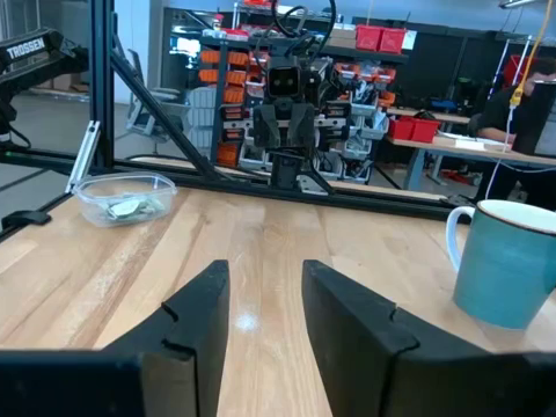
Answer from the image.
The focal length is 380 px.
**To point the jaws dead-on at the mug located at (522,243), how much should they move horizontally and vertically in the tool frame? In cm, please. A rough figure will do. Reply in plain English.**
Move the gripper 28 cm right and 10 cm down.

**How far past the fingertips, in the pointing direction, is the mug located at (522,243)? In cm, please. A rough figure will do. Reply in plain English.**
23 cm along the approach axis.

